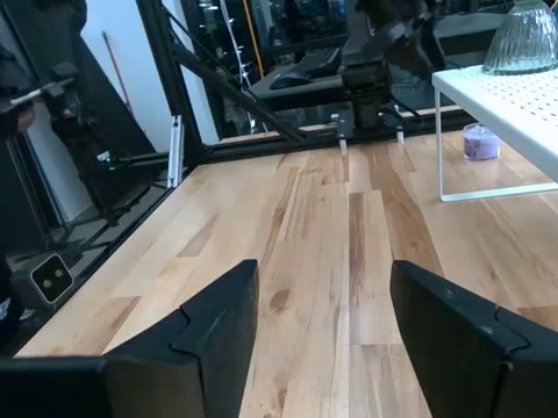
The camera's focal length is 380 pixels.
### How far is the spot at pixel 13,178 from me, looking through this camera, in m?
~2.665 m.

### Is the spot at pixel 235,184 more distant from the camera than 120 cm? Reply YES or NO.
NO.

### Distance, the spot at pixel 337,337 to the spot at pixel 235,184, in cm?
~40.9 cm.

